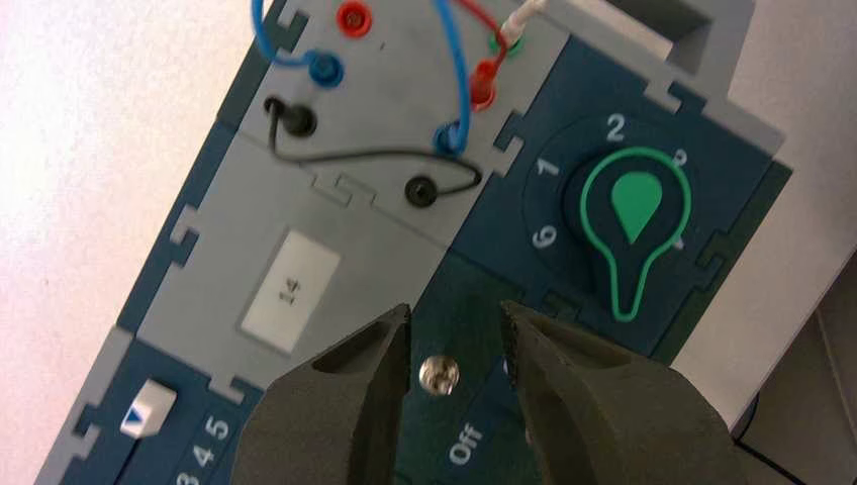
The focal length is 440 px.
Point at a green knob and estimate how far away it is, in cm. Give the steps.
Position in the image: (636, 207)
Edge pixels: (580, 202), (666, 250)
Size in the image = √((666 - 580)² + (250 - 202)²) = 98 px
Real size ≈ 3.8 cm
Distance = focal length · real size / size in the image = 440 · 3.8 / 98 = 17.1 cm
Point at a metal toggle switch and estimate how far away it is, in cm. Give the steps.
Position in the image: (440, 375)
Edge pixels: (418, 375), (460, 375)
Size in the image = 460 - 418 = 42 px
Real size ≈ 1.8 cm
Distance = focal length · real size / size in the image = 440 · 1.8 / 42 = 18.9 cm
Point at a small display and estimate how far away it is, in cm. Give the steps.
Position in the image: (292, 293)
Edge pixels: (264, 341), (315, 243)
Size in the image = √((315 - 264)² + (341 - 243)²) = 110 px
Real size ≈ 4.9 cm
Distance = focal length · real size / size in the image = 440 · 4.9 / 110 = 19.6 cm
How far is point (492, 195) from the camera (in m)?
0.182
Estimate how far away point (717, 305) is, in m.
0.279
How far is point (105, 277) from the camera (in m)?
0.272
